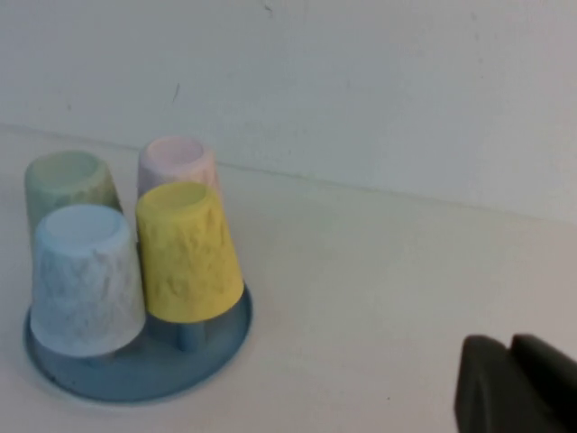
The picture puts the spot at x=365, y=22 at a depth of 54.8 cm.
The camera sees the spot at x=515, y=244 at a depth of 59.8 cm.
As the crow flies, the spot at x=87, y=384 to the spot at x=512, y=186 is 49.0 cm.
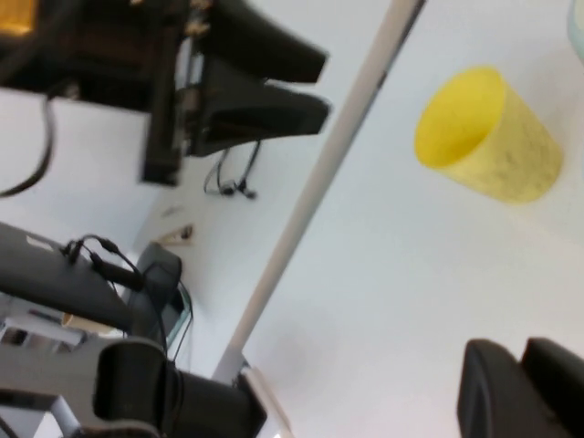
The picture puts the spot at x=157, y=128 at a depth of 26.6 cm.
The camera sees the spot at x=237, y=99 at a depth of 29.1 cm.
As the crow flies, the spot at x=278, y=276 to the spot at x=237, y=99 is 45.0 cm.
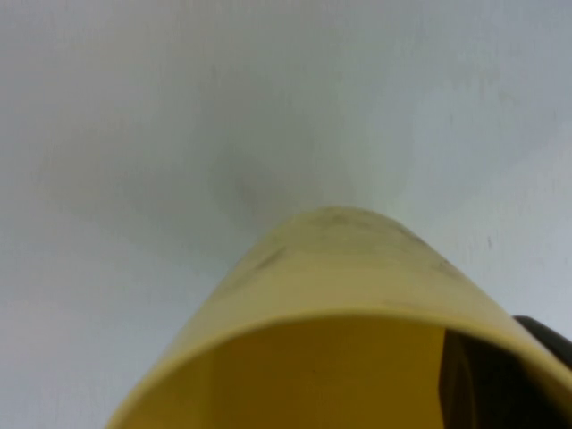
The picture puts the spot at x=168, y=46 at a depth of 17.8 cm.
The camera sees the spot at x=561, y=257 at a depth of 19.1 cm.
As the crow flies, the spot at x=326, y=127 to the spot at x=561, y=257 is 9.5 cm.
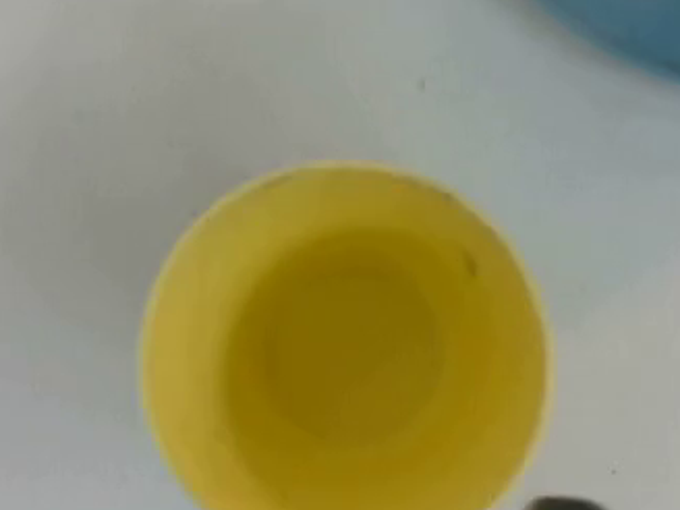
The picture puts the spot at x=195, y=17 at a depth of 32.5 cm.
The camera sees the spot at x=666, y=152 at a depth of 32.2 cm.
As the crow flies, the spot at x=179, y=293 to the spot at x=409, y=455 is 8.3 cm.
